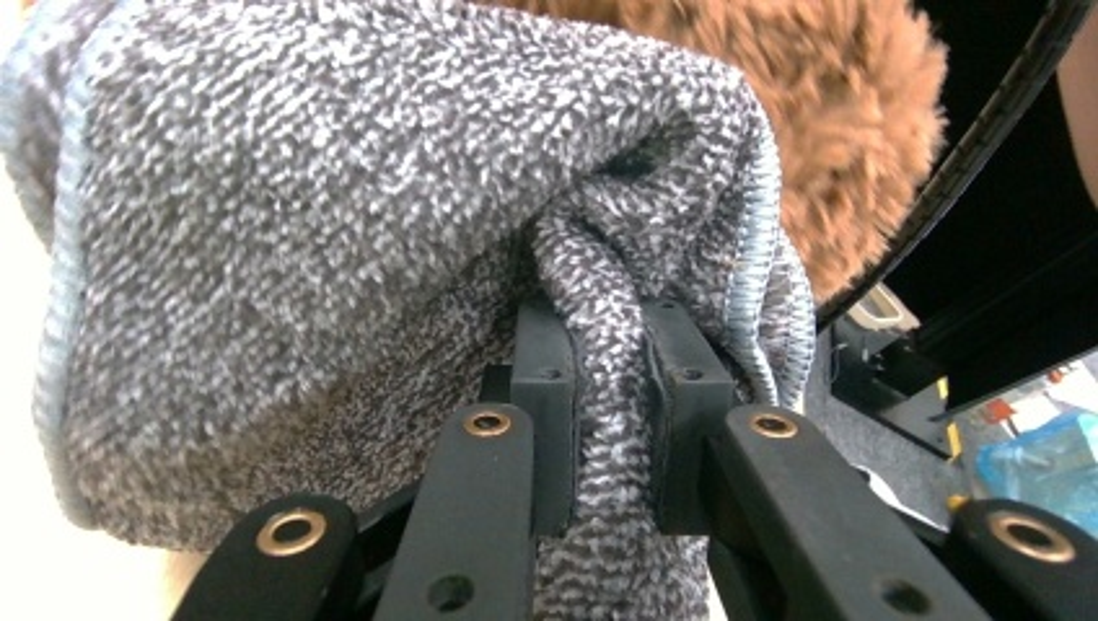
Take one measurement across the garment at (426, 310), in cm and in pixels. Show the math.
True span ≈ 13.0 cm
Edges: (47, 310), (811, 310)
Apparent span = 811 - 47 = 764 px
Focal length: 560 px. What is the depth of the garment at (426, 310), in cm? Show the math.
Depth = focal length * true span / apparent span = 560 * 13.0 / 764 = 9.5 cm
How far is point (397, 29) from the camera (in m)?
0.102
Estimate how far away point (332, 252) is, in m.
0.104
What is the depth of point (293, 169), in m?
0.099
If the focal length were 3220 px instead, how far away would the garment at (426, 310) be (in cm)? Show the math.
Depth = focal length * true span / apparent span = 3220 * 13.0 / 764 = 54.8 cm
